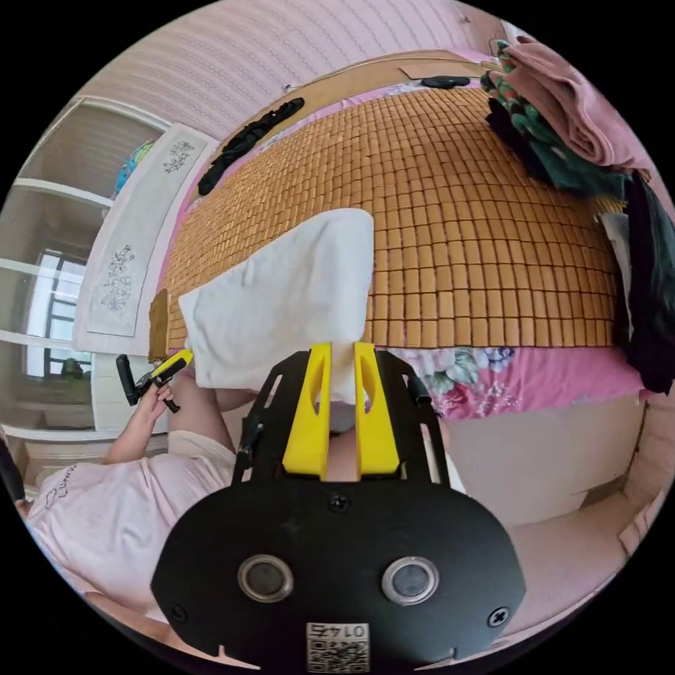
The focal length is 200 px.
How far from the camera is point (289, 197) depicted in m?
0.438

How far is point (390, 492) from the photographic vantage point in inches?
1.72

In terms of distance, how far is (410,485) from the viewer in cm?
4.5

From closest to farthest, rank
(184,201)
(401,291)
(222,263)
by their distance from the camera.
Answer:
(401,291)
(222,263)
(184,201)

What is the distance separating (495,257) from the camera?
0.219m

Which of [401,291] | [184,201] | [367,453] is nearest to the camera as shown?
[367,453]

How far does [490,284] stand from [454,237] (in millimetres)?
89

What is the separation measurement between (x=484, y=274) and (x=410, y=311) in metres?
0.122

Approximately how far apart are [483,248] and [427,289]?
0.109 meters

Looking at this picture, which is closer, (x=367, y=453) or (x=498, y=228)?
(x=367, y=453)

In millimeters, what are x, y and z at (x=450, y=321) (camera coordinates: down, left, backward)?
(-22, -154, -246)

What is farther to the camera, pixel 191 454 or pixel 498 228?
pixel 191 454

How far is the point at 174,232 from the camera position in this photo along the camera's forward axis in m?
0.989

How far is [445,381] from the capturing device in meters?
0.246

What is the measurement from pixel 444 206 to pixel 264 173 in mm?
610

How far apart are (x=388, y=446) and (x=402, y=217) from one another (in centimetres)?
34.3

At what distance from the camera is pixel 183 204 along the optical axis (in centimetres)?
103.4

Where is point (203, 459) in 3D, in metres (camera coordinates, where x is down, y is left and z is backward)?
(0.270, 0.303, -0.340)

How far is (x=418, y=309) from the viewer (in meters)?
0.270

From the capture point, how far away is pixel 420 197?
277 mm

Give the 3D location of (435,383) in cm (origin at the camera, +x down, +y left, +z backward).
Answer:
(6.3, -13.6, -25.3)

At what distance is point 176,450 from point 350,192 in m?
0.739

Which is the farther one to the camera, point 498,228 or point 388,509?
point 498,228
